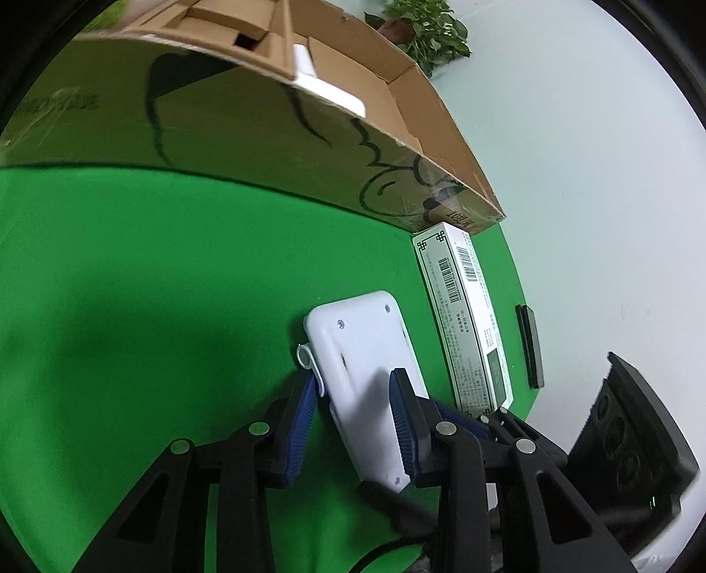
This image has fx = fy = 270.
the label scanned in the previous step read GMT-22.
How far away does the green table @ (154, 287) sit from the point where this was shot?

~9.7 centimetres

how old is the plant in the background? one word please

unknown

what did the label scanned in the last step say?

the label said GMT-22.

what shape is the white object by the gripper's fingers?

it's a flat rectangle with rounded corners.

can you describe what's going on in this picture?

a dark gripper with two fingers is reaching toward a flat white object on a green surface. there's an open cardboard box with black line drawings on its side, and a slim white box with printing and barcodes nearby. some green leaves and a pale wall show in the background.

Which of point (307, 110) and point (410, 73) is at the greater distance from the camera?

point (410, 73)

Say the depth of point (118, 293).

~8.4 centimetres

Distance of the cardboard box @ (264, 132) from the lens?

~10.6 centimetres

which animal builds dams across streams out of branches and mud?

a beaver

